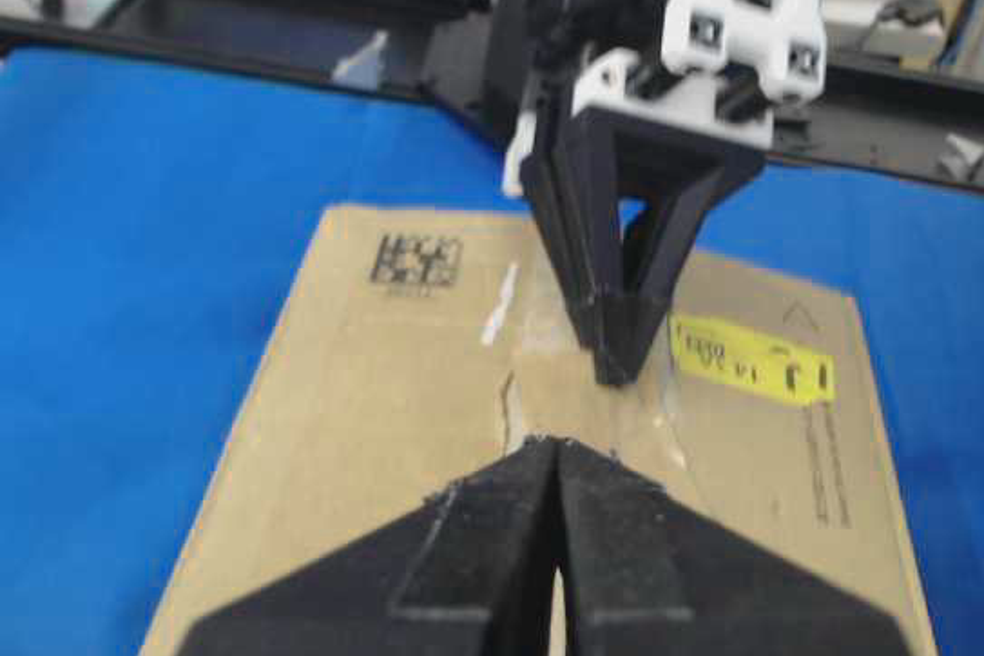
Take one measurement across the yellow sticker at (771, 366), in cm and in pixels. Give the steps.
Actual span ≈ 6.2 cm
Edge pixels: (671, 336), (834, 386)
Span in the image = √((834 − 671)² + (386 − 336)²) = 170 px
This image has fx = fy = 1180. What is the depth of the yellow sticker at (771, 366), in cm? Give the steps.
Depth = focal length × actual span / span in the image = 1180 × 6.2 / 170 = 43.0 cm
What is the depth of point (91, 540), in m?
0.446
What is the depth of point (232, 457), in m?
0.342
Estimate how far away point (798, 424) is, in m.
0.392
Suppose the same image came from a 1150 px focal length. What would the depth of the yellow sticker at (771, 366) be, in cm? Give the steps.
Depth = focal length × actual span / span in the image = 1150 × 6.2 / 170 = 41.9 cm
